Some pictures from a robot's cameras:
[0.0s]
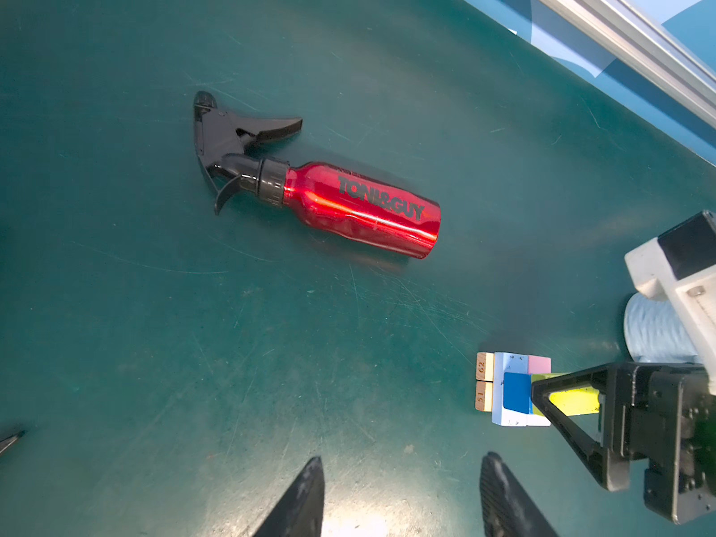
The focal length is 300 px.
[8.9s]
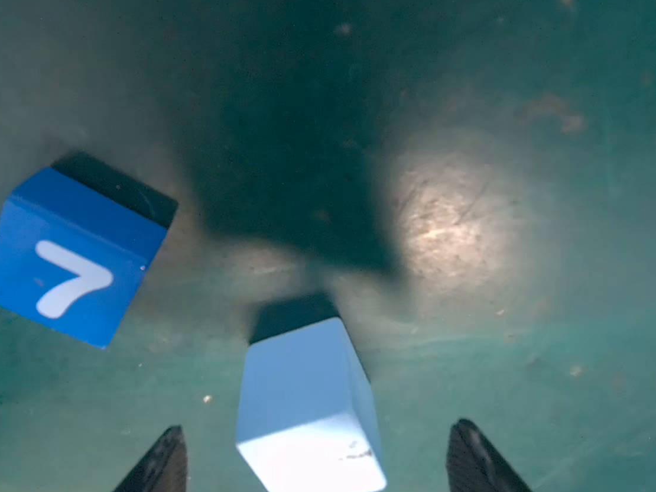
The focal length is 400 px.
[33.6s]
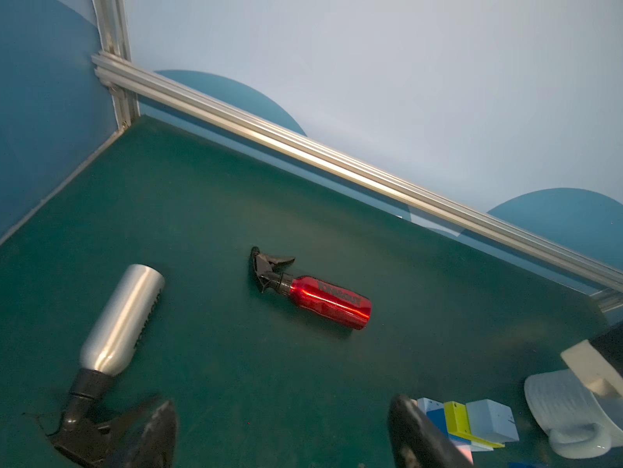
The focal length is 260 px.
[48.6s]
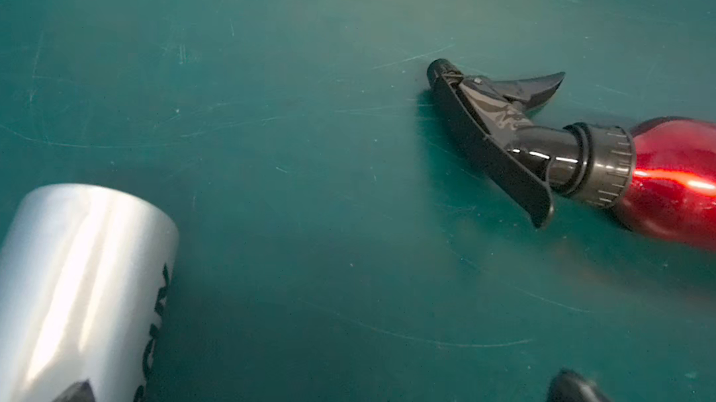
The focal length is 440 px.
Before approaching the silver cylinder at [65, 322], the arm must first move 60 mm to the left and 3 mm up.
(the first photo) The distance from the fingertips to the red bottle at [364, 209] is 167 mm.
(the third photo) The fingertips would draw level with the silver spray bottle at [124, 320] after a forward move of 158 mm.
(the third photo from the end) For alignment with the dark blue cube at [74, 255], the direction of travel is left.
